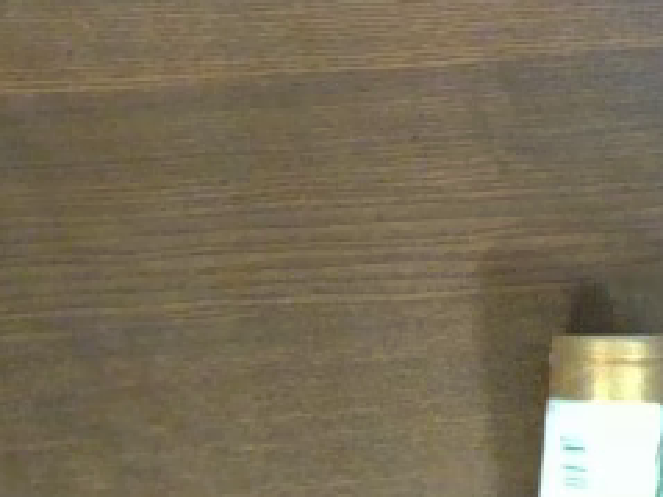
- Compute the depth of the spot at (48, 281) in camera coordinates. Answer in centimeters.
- 40 centimeters
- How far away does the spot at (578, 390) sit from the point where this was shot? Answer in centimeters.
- 35 centimeters
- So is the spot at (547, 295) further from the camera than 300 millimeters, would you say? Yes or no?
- yes
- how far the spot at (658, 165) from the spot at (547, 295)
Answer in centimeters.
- 8 centimeters
